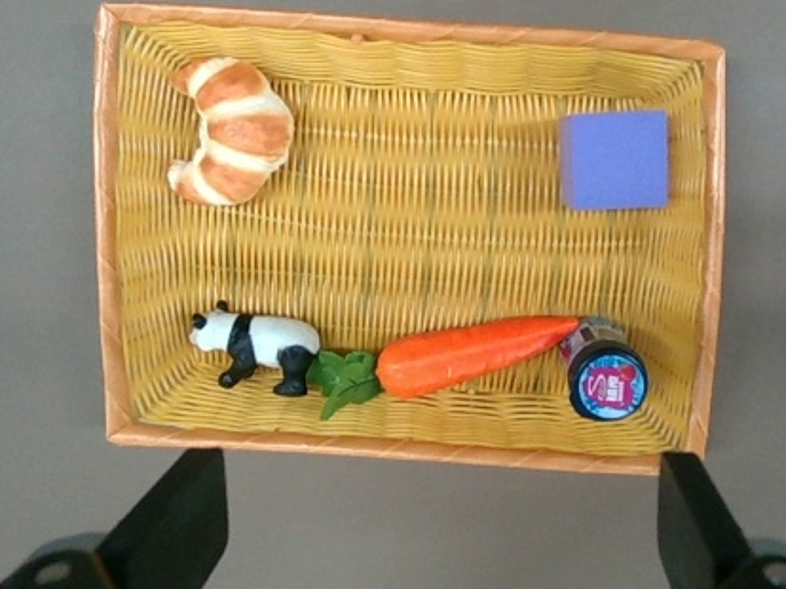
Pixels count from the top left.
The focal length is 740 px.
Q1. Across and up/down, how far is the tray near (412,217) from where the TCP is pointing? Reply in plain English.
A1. For a straight-on approach to the tray, shift the end effector 4 centimetres to the left and 3 centimetres up.

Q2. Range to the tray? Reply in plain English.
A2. The estimated depth of the tray from the camera is 52 centimetres.

